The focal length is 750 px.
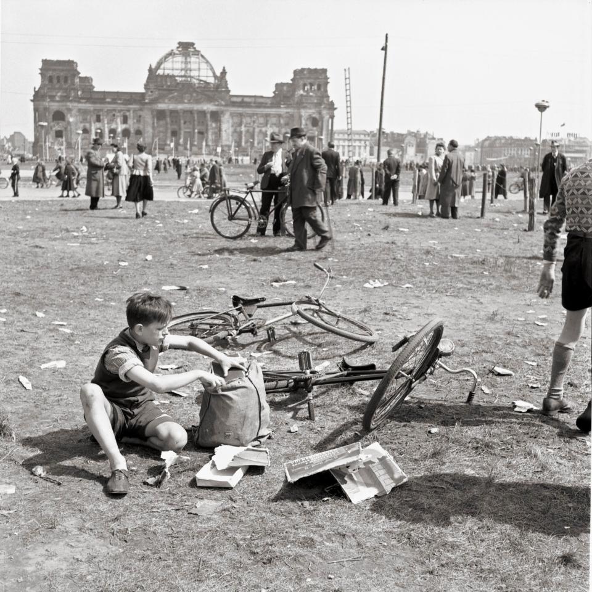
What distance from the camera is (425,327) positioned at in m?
4.17

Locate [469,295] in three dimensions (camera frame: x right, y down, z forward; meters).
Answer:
(1.89, 0.00, 8.13)

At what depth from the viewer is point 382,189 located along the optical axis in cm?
2336

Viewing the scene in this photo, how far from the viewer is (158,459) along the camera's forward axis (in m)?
3.89

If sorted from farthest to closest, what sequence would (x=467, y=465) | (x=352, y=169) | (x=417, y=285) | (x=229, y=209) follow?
(x=352, y=169), (x=229, y=209), (x=417, y=285), (x=467, y=465)

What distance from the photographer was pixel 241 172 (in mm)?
52031

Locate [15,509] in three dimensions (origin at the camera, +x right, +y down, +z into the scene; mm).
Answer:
(-1237, 941, 3289)

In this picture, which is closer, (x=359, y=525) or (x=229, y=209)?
(x=359, y=525)

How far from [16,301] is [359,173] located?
18.2 m

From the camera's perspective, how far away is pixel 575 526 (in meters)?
3.23

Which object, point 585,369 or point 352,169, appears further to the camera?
point 352,169

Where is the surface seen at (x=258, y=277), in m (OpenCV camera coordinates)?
(-0.45, -0.23, 8.97)

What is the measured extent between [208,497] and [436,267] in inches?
269

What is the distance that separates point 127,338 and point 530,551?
2.14 metres

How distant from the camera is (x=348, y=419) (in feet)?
14.5

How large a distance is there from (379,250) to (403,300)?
330 cm

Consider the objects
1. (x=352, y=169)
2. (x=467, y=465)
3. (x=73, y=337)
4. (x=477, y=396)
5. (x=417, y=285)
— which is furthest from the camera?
(x=352, y=169)

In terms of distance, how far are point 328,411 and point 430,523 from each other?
142 cm

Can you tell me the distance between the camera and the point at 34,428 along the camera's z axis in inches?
166

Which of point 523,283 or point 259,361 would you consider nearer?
point 259,361

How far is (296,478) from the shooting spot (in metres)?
3.44

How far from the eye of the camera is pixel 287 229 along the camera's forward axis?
12188 millimetres

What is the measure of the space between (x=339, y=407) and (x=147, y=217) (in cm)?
1134
